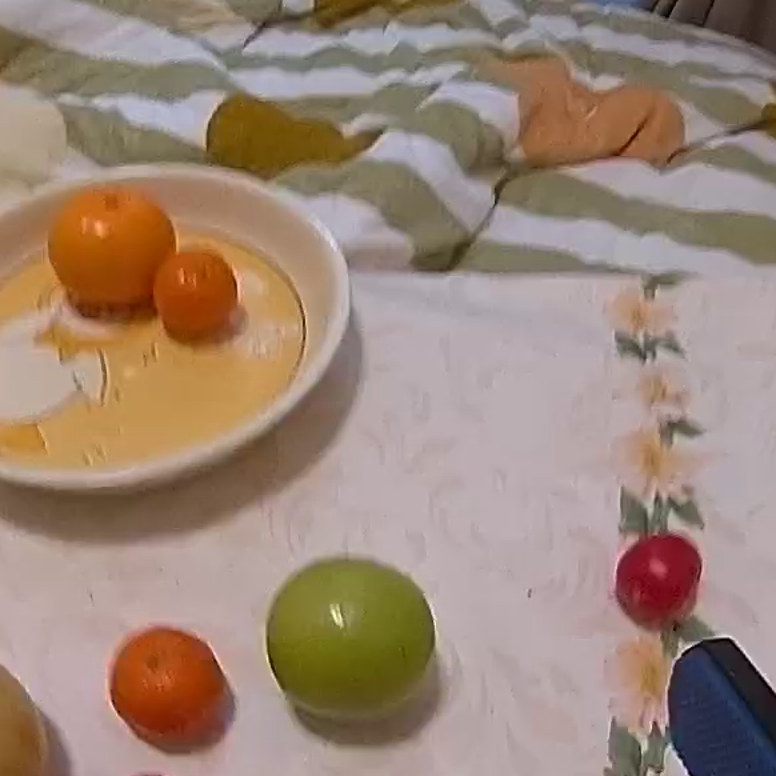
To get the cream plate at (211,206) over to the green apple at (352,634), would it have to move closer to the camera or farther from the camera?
closer
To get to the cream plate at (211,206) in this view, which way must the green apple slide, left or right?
left
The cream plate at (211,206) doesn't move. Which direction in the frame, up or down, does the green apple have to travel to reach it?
up
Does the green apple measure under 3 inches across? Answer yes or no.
yes
